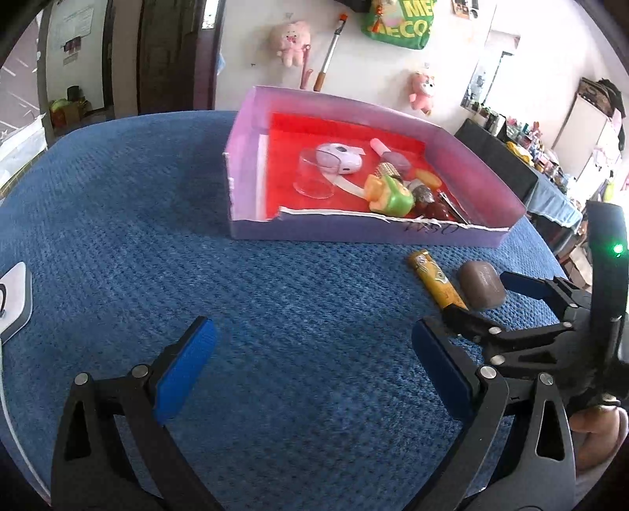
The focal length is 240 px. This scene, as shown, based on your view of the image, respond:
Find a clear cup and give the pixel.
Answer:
[312, 179]

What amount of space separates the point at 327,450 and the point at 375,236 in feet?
0.486

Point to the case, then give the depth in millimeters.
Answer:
[481,283], 168 millimeters

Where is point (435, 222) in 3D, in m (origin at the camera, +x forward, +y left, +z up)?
(0.169, -0.095, 0.022)

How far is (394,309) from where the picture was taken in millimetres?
156

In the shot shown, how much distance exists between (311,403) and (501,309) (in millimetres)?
196

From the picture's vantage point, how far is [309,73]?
0.898m

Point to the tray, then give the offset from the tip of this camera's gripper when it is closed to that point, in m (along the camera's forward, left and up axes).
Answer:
(251, 173), offset (0.092, 0.059, 0.111)

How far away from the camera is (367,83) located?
997mm

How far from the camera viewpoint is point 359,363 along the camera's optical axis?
0.417 ft

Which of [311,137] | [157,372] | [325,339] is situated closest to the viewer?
[157,372]

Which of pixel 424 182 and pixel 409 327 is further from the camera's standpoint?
pixel 424 182

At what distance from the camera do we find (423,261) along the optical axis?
17.9 cm

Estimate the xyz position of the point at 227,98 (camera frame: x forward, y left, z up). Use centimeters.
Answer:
(99.3, 42.8, 77.1)

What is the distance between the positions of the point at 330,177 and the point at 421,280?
116mm

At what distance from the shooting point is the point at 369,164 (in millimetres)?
293

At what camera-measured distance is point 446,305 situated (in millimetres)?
159

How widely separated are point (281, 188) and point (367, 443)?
208 mm

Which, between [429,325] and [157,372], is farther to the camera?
[429,325]

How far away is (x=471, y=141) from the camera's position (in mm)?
1123
